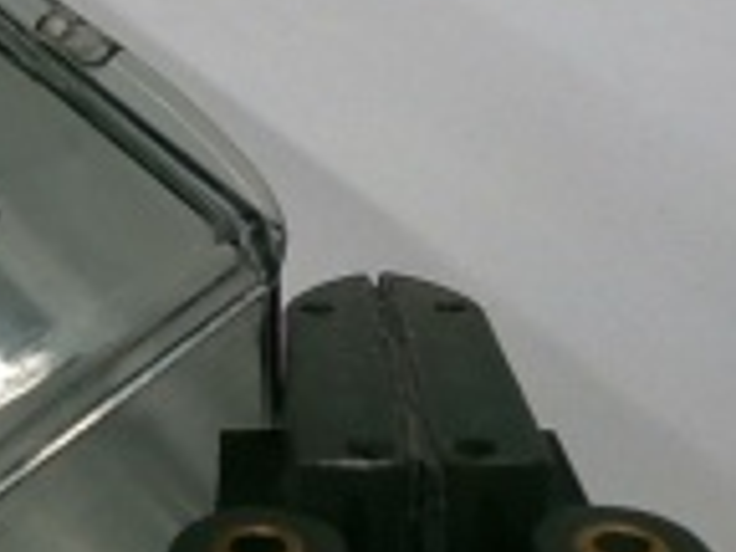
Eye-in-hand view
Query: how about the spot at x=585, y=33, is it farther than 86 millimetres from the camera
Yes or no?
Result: yes
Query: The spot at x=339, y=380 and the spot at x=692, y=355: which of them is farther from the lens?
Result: The spot at x=692, y=355 is deeper.
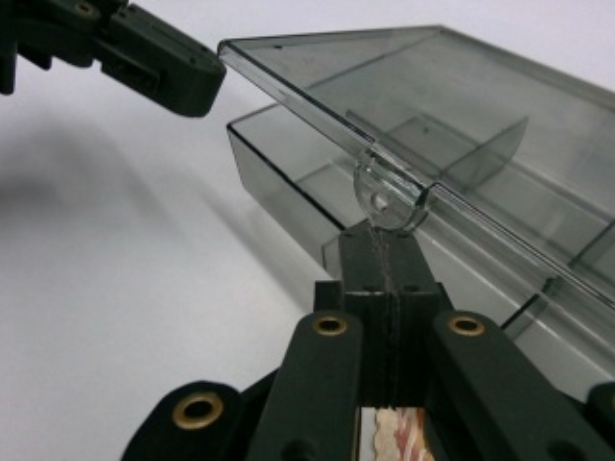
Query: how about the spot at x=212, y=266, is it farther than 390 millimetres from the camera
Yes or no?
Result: no
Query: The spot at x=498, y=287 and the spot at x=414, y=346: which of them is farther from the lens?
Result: The spot at x=498, y=287 is deeper.
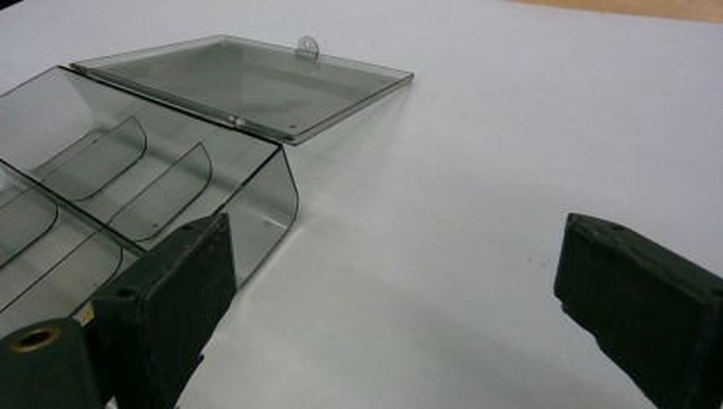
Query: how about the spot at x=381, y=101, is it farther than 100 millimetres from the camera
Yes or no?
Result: yes
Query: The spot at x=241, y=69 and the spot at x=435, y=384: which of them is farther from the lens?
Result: The spot at x=241, y=69 is deeper.
